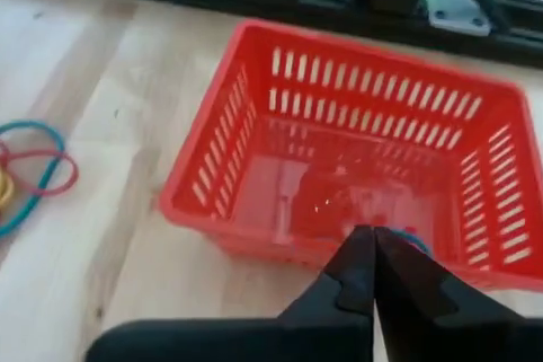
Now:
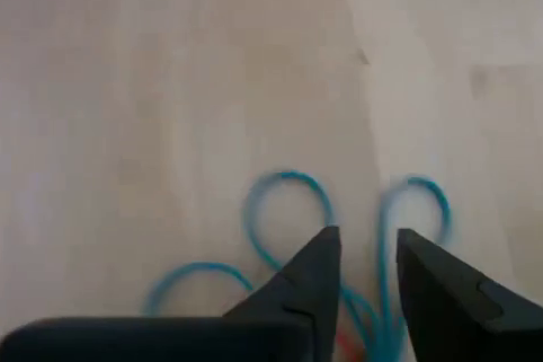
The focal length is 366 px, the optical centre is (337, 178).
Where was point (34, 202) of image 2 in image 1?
out of view
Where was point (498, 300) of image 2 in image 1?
on the gripper
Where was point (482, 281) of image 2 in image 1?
on the gripper
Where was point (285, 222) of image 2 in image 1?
out of view
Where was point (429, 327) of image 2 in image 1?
on the gripper
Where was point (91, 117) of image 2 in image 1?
out of view
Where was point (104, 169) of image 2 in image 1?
out of view
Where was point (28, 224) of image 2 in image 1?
out of view
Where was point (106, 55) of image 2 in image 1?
out of view
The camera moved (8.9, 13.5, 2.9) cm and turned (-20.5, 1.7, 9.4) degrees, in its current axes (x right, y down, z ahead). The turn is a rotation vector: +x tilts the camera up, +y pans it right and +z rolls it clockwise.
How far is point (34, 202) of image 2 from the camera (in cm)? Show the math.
In image 1: out of view, so can't triangulate
Depth ≈ 11.7 cm
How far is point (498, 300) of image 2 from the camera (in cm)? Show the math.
In image 1: it moves with the camera, so can't triangulate
Depth ≈ 6.4 cm
